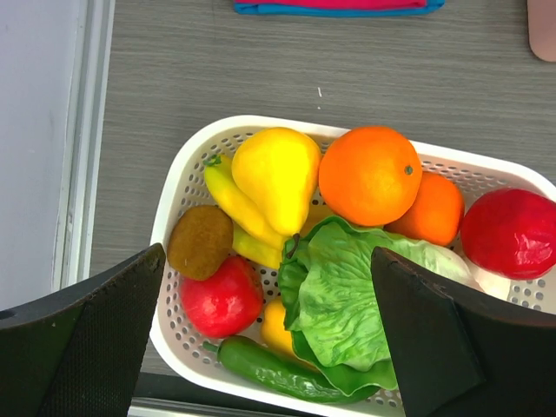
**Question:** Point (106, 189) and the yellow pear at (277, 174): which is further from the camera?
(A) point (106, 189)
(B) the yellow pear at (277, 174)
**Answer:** A

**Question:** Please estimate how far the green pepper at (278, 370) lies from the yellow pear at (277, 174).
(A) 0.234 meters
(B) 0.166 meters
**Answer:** B

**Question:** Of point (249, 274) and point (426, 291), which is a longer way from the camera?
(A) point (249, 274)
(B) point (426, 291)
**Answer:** A

